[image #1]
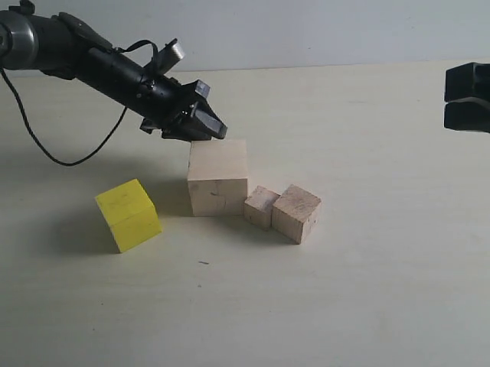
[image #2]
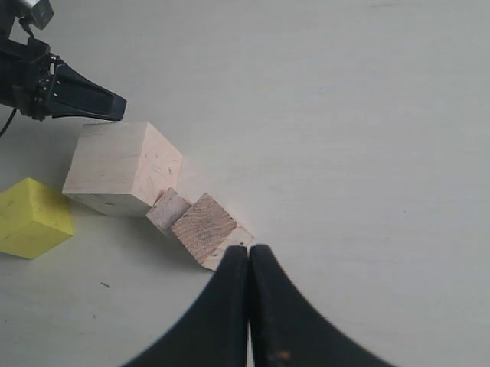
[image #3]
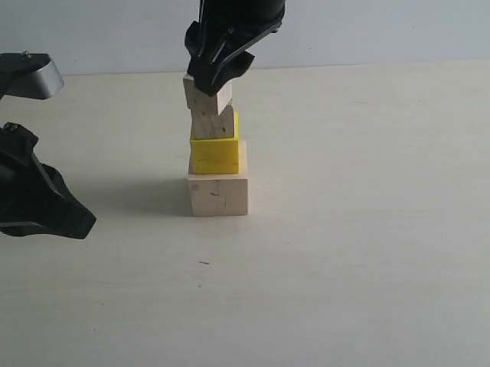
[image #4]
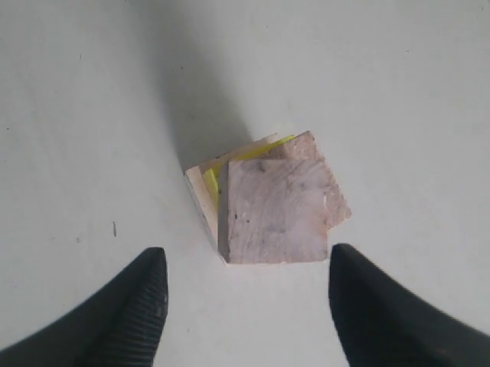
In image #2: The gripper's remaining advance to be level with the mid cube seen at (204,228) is 20 cm.
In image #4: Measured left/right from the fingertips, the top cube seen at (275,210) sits 1 cm to the right.
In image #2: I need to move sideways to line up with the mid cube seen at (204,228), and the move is 3 cm to the left.
